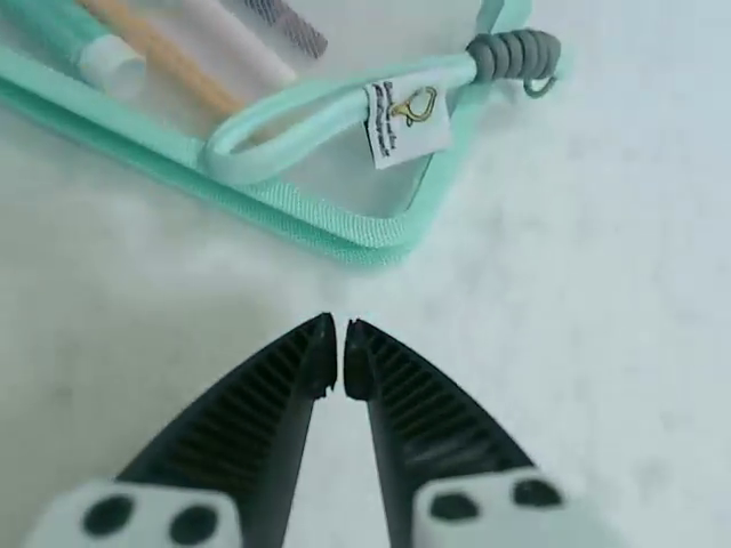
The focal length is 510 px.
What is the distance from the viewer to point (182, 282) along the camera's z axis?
0.17 m

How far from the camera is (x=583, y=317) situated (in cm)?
19.1

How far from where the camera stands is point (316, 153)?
20.7cm

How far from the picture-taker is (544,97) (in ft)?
0.77

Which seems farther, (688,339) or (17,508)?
(688,339)

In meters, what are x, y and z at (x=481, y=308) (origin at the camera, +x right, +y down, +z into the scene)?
(0.037, 0.012, 0.186)

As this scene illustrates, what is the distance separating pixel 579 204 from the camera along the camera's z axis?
21.2 cm

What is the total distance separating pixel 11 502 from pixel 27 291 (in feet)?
0.20

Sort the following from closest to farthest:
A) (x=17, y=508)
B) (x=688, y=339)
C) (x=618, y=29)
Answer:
(x=17, y=508) < (x=688, y=339) < (x=618, y=29)

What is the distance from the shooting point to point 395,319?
0.591 ft

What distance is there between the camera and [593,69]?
0.24 m

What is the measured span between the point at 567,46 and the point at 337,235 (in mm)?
157

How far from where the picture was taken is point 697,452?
6.95 inches

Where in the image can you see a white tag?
[394, 118]

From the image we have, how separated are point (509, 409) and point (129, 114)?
0.557 ft

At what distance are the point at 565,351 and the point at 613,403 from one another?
0.076ft

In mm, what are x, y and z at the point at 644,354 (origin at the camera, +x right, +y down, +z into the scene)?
(97, 29, 189)

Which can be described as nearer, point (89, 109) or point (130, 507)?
point (130, 507)
